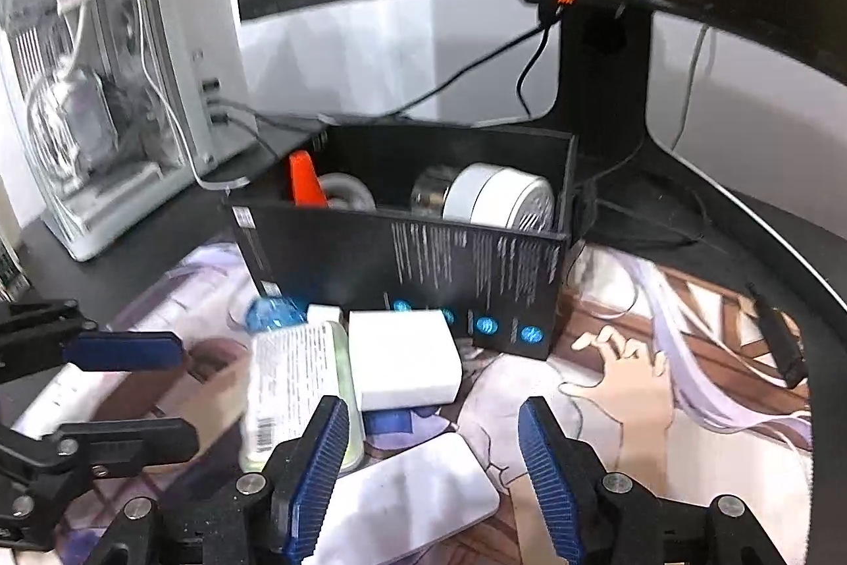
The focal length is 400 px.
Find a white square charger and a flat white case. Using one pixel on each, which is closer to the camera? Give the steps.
White square charger: pixel (402, 355), depth ≈ 16.9 cm
Flat white case: pixel (402, 506), depth ≈ 14.1 cm
Compare the depths: 14.1 < 16.9
Closer to the camera: flat white case
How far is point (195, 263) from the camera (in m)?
0.278
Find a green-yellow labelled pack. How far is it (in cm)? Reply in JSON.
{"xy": [297, 384], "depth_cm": 17.1}
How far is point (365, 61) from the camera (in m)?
0.623
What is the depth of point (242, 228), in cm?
19.8
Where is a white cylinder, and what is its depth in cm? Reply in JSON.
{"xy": [501, 197], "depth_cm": 20.0}
